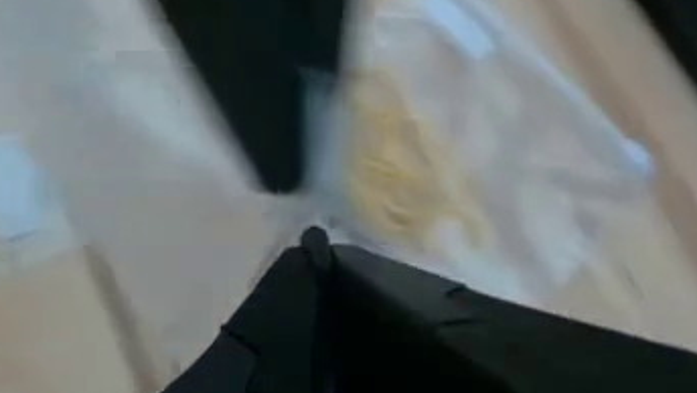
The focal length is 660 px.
What is the distance between pixel [394, 65] and pixel [440, 152], measured point to point in cm? Answer in JSON. -> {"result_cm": 5.1}
Pixel [456, 306] closer than 3 cm to the lens? Answer in JSON. -> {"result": false}
Depth reading at pixel [454, 266] in cm? Answer in JSON. -> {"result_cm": 30.9}
As seen in the photo, which lies farther from the camera: pixel [35, 323] or pixel [394, 65]? Answer in JSON. -> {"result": "pixel [394, 65]"}
Next, the distance between pixel [454, 266] and pixel [35, 323]. (in cm) Answer in JSON. -> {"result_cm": 18.0}
How far is pixel [456, 306] from pixel [396, 122] in cm? Answer in JSON. -> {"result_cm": 25.8}
